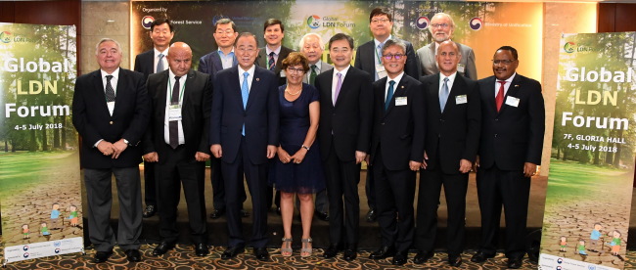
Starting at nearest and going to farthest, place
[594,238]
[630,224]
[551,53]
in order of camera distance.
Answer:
[594,238] < [630,224] < [551,53]

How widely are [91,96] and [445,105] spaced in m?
2.53

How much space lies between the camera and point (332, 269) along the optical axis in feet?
13.3

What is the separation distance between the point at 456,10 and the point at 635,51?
4.06 meters

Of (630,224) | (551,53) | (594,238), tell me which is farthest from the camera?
(551,53)

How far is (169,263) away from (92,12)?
4.71 m

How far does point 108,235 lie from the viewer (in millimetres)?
4254

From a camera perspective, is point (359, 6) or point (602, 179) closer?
point (602, 179)

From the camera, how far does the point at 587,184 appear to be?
396 centimetres

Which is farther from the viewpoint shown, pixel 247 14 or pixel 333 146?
pixel 247 14

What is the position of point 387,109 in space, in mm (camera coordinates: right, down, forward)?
(500, -185, 4016)

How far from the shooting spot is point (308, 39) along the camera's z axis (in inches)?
181

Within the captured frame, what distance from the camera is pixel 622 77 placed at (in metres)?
3.83

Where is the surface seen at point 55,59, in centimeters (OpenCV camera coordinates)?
(-195, -56, 416)

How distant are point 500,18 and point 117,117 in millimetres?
5523

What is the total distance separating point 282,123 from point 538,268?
214 centimetres

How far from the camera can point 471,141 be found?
3.98m

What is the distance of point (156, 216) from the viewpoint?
4.74m

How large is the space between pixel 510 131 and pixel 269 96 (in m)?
1.74

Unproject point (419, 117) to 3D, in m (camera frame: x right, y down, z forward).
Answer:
(0.71, -0.12, 3.95)

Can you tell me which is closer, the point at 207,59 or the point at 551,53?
the point at 207,59

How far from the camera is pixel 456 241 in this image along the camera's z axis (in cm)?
418

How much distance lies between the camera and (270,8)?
774 centimetres
